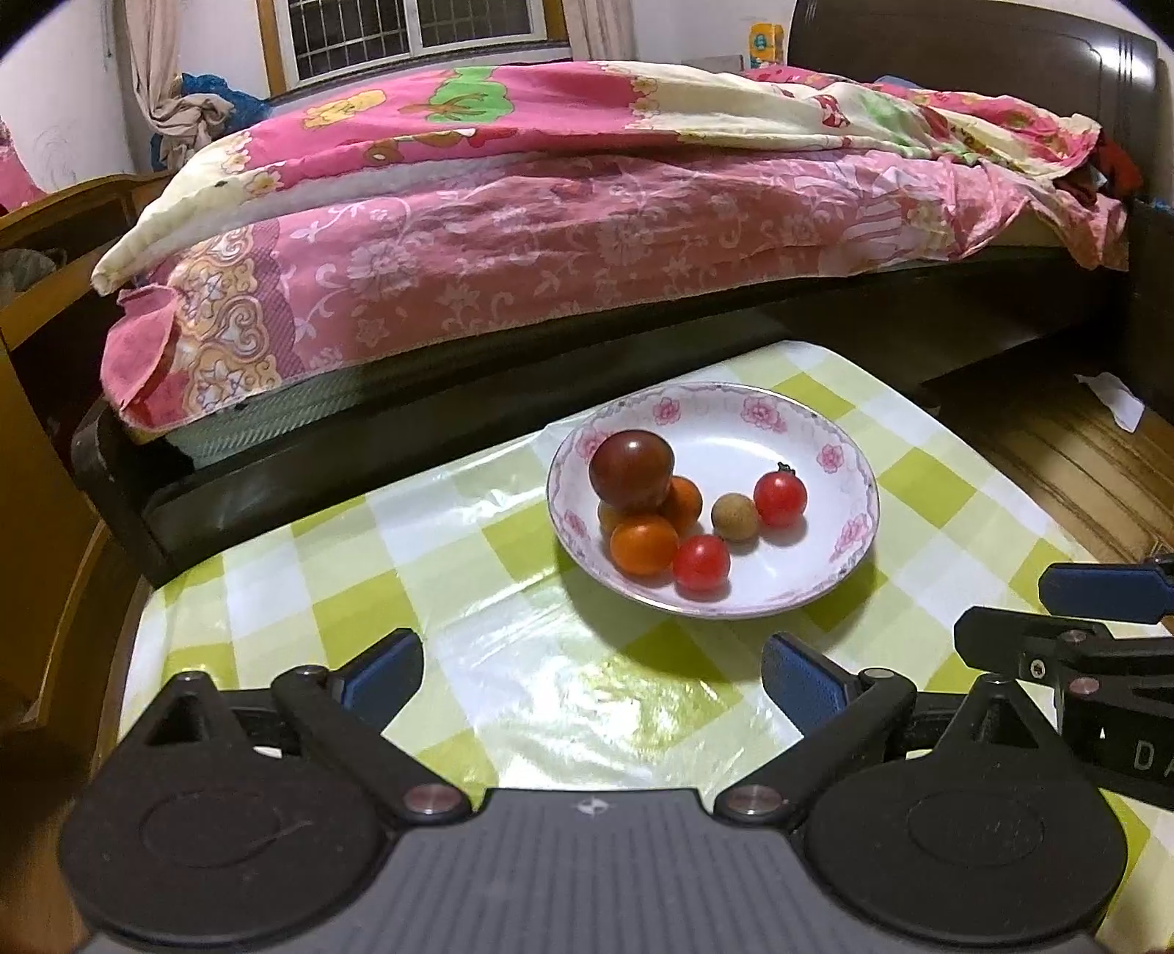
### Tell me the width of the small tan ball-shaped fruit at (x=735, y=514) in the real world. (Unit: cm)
2.5

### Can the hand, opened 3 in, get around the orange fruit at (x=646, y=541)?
yes

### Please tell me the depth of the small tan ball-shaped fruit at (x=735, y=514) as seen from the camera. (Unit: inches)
10.9

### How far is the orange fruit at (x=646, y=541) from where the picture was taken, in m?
0.258

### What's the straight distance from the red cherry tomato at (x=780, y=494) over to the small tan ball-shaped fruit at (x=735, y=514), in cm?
2.7

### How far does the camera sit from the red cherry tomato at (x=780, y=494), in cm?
27.6

